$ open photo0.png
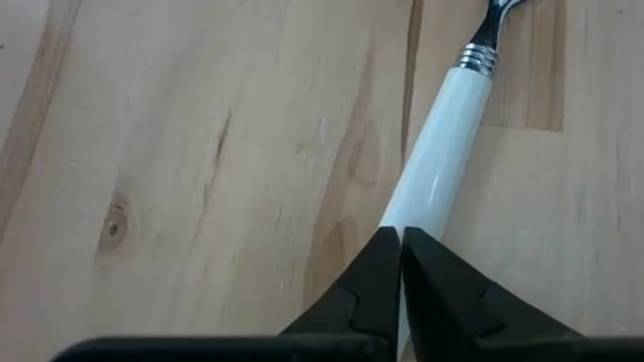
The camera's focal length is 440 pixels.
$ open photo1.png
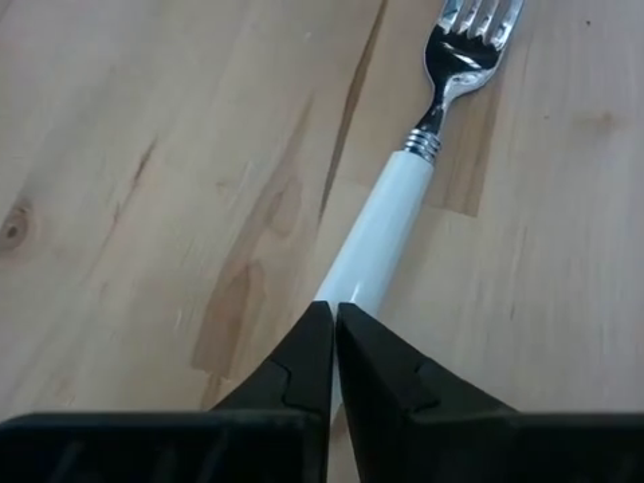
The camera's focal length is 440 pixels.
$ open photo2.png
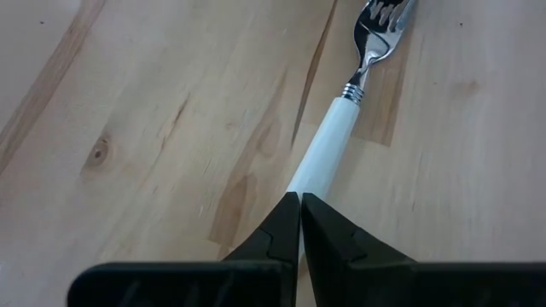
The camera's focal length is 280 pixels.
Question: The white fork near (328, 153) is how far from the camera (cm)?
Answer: 12.0 centimetres

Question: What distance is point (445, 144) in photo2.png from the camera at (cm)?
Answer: 12.9 centimetres

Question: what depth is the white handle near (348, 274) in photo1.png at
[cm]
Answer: 11.4 centimetres

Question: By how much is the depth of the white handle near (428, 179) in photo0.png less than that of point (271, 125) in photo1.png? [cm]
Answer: 2.2 centimetres

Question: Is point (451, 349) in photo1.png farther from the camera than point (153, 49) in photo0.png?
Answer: No

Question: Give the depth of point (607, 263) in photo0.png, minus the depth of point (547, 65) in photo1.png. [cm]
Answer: -4.1 centimetres

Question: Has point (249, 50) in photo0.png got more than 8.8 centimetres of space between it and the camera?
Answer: Yes

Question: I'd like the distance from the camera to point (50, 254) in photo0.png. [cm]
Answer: 13.8 centimetres

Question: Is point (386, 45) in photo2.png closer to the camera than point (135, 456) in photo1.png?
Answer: No

